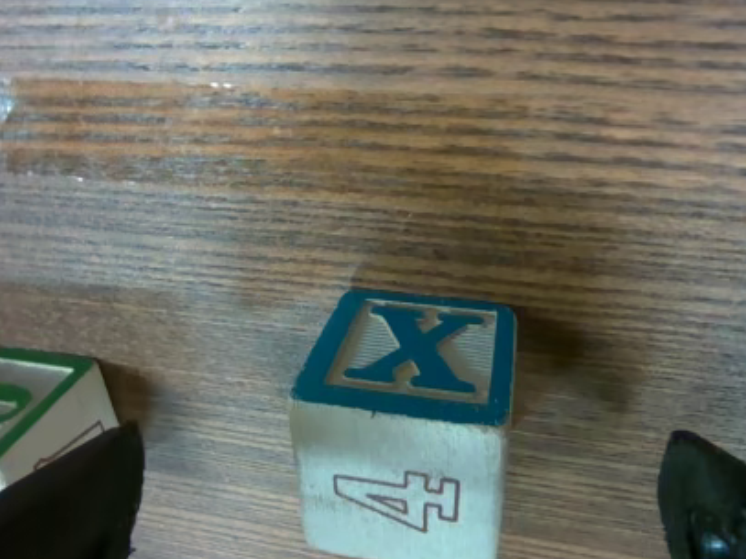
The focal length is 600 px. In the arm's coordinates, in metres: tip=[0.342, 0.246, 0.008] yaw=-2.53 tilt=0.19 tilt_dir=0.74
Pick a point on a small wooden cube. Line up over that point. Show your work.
Small wooden cube: at (400, 407)
Where the gripper would land: (400, 458)
Offset right in the picture ≈ 0.002 m
Offset up in the picture ≈ 0.020 m
Picture right, in the arm's axes = (cos(yaw), sin(yaw)) = (cos(-2.53), sin(-2.53)) = (-0.819, -0.574)
Picture up, in the arm's axes = (-sin(yaw), cos(yaw)) = (0.574, -0.819)
Move = offset right × picture right + offset up × picture up = 0.002 × (-0.819, -0.574) + 0.020 × (0.574, -0.819) = (0.010, -0.018) m
New position = tip + move = (0.342, 0.246) + (0.010, -0.018) = (0.352, 0.228) m
Length of the move = √(0.010² + (-0.018)²) = 0.021 m
Lined up already (within 0.02 m)? 0.021 ≥ 0.02, so no
